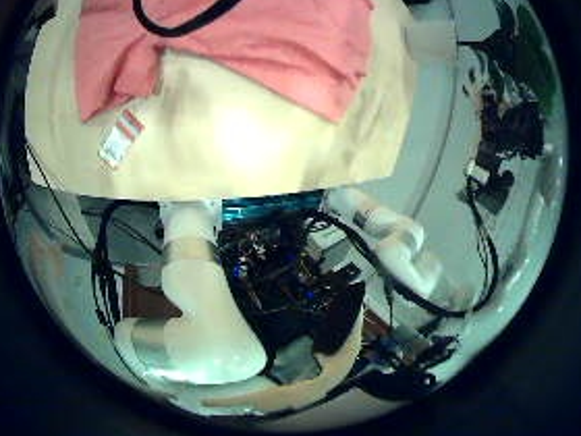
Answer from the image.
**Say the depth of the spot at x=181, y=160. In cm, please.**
Maybe 20.7 cm.

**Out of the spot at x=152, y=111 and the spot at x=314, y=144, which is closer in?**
Pretty sure it's the spot at x=152, y=111.

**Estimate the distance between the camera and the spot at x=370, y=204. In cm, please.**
I'd say 44.5 cm.

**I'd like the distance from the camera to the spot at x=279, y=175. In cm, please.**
It's about 32.5 cm away.

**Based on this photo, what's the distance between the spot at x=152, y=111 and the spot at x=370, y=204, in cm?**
approx 53.9 cm

